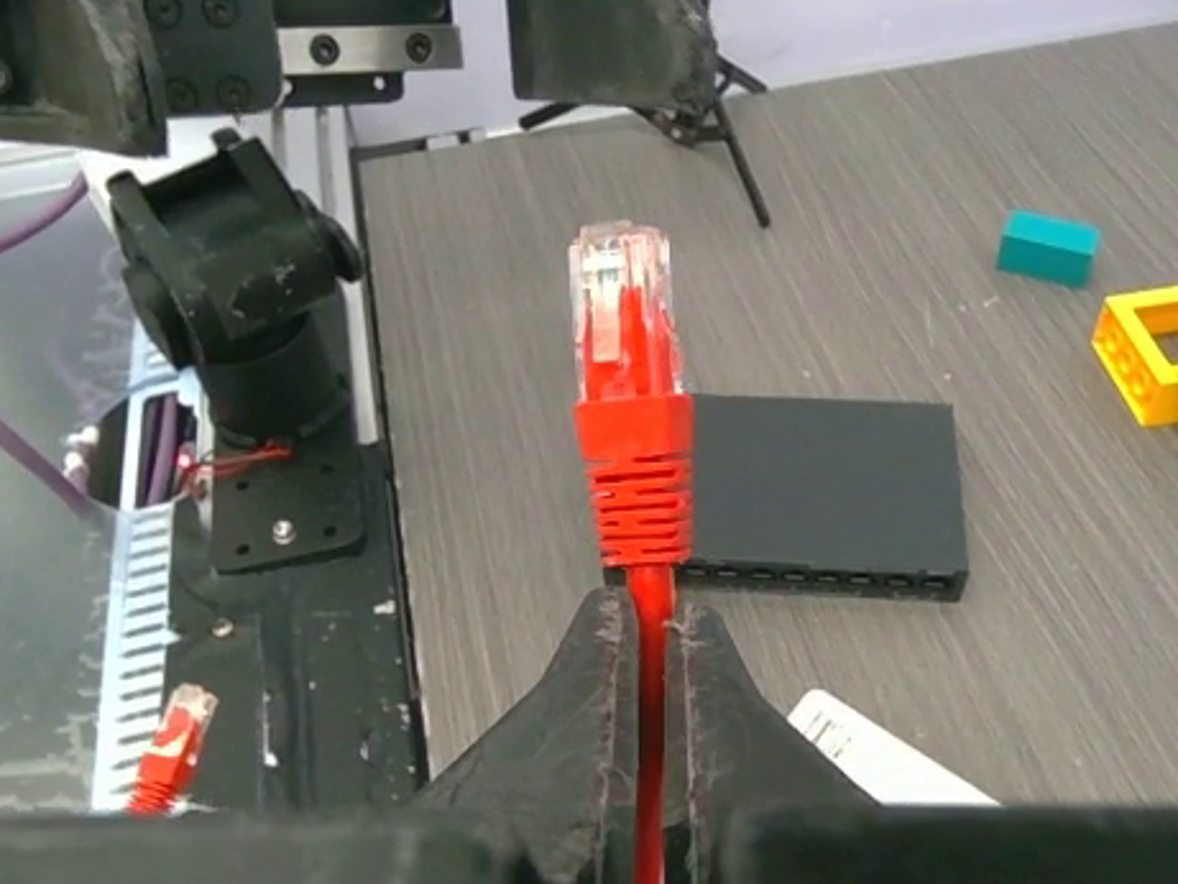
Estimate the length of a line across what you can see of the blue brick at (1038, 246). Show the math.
Actual size ≈ 4.7 cm
Edge pixels: (1004, 239), (1091, 258)
Size in pixels = √((1091 − 1004)² + (258 − 239)²) = 89 px
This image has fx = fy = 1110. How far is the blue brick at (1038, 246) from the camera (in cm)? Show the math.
Depth = focal length × actual size ÷ size in pixels = 1110 × 4.7 ÷ 89 = 58.6 cm
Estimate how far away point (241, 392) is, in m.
0.513
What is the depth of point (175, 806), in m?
0.417
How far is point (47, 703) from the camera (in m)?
0.464
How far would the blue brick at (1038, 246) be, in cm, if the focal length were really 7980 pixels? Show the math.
Depth = focal length × actual size ÷ size in pixels = 7980 × 4.7 ÷ 89 = 421.4 cm
